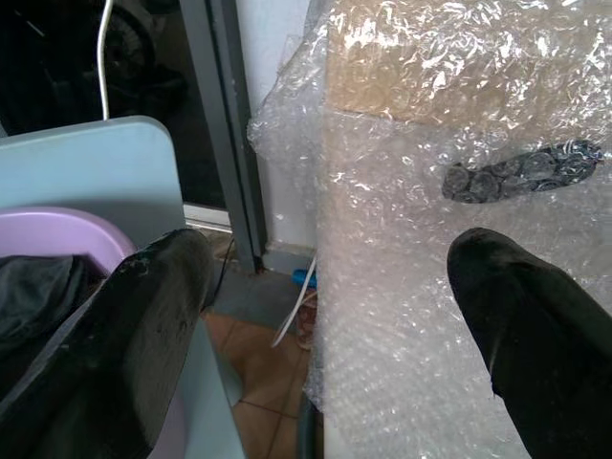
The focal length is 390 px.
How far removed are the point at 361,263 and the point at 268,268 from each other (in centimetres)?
89.3

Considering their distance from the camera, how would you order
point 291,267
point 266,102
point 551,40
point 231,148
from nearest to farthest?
1. point 551,40
2. point 266,102
3. point 231,148
4. point 291,267

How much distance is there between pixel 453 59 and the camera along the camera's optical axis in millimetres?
125

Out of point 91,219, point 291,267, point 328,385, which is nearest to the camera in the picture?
point 328,385

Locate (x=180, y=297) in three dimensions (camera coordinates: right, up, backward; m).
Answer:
(-0.027, -0.014, -0.080)

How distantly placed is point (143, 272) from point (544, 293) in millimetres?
72

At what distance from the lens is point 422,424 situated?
241mm

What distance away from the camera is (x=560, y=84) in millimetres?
116

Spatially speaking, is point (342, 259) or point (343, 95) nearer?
point (343, 95)

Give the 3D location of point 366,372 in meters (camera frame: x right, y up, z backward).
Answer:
(0.037, -0.092, -0.250)

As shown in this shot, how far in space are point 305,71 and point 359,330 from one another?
0.483 feet

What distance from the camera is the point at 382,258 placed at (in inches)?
7.32

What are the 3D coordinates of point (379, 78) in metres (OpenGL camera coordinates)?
(0.025, 0.054, -0.138)

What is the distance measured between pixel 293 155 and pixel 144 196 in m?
0.342

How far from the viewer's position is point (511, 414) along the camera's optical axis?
0.254 feet

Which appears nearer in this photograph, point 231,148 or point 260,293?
point 231,148

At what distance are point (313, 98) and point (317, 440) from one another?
2.677 feet

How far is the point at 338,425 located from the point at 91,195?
1.193 feet

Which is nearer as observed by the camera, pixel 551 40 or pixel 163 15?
pixel 551 40

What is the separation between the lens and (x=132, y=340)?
0.060 m

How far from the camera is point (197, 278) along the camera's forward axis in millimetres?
94

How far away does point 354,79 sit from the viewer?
0.142 metres

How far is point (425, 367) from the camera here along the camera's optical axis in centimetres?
21.1
